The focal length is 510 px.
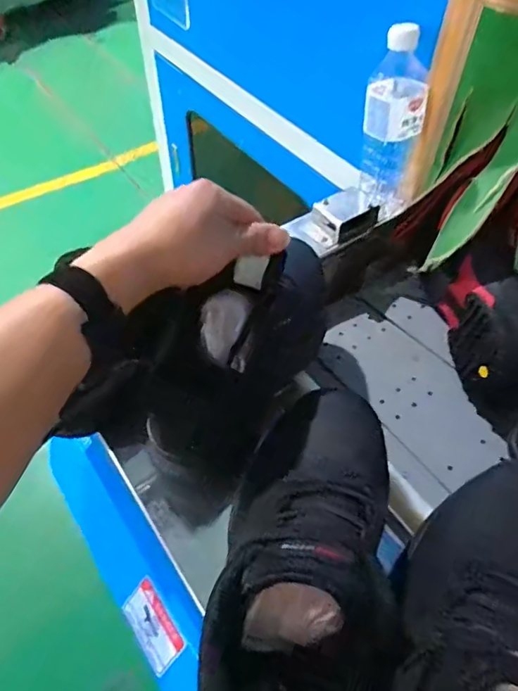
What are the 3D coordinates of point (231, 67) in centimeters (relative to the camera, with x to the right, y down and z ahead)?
(-6.3, -64.8, 117.8)

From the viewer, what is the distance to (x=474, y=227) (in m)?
0.563

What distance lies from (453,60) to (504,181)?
0.144 metres

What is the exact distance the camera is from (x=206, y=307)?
1.392ft

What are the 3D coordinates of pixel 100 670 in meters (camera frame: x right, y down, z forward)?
(-0.317, 0.648, 1.010)

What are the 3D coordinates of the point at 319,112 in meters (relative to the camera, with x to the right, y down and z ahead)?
(0.147, -0.562, 1.223)

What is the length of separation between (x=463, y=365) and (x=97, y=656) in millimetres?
933

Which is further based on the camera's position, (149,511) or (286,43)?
(286,43)

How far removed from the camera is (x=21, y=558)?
1061 mm

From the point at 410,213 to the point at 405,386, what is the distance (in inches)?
8.71

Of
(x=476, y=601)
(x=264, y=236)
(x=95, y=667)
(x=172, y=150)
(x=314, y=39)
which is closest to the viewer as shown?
(x=476, y=601)

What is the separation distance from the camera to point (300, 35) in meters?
1.127

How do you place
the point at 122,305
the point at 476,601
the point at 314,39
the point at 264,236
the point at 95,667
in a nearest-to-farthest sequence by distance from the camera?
the point at 476,601, the point at 122,305, the point at 264,236, the point at 95,667, the point at 314,39

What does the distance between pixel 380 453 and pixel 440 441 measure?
17.9 centimetres

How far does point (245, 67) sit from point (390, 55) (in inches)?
28.18

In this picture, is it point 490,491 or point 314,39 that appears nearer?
point 490,491

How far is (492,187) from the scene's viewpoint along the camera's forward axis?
56.2cm

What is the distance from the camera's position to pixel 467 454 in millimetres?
537

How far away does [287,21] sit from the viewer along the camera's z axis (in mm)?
1108

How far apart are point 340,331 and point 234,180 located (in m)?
0.806

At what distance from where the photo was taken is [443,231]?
59.4cm

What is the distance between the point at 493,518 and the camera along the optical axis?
1.111 feet

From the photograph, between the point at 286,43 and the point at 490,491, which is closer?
the point at 490,491
